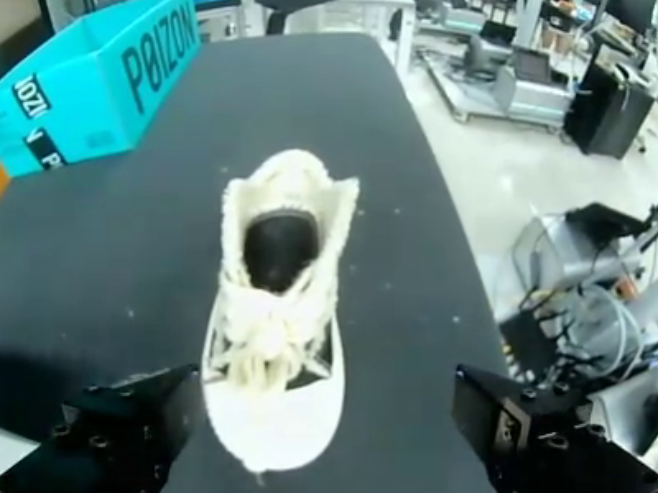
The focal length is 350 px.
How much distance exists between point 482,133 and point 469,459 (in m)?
1.81

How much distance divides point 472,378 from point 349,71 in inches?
22.29

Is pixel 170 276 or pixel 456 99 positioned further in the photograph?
pixel 456 99

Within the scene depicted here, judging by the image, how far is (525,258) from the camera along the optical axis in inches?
38.75

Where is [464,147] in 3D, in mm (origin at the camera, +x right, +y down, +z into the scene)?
(674, -495, 1594)

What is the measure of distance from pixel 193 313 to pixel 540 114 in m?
2.11

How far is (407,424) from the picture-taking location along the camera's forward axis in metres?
0.22

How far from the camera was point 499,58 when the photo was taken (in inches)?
73.30

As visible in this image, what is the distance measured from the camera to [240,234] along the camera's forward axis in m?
0.22

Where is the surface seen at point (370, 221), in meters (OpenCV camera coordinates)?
(0.041, -0.025, 0.338)

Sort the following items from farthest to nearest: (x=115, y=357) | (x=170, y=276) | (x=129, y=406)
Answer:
(x=170, y=276) → (x=115, y=357) → (x=129, y=406)

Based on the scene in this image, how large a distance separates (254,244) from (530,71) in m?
2.03

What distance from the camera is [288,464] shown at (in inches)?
7.03

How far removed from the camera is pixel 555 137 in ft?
5.69

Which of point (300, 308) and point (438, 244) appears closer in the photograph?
point (300, 308)

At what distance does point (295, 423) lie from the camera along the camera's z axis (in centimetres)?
18.6

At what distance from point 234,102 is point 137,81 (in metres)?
0.15

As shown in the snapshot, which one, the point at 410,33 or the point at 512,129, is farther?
the point at 512,129

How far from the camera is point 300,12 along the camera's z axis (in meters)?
1.16

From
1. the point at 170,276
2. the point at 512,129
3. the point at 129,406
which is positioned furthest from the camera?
the point at 512,129

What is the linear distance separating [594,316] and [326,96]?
2.986ft

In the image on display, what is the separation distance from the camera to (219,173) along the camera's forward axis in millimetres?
381

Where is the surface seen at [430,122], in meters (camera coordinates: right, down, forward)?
(0.535, -0.656, 1.709)
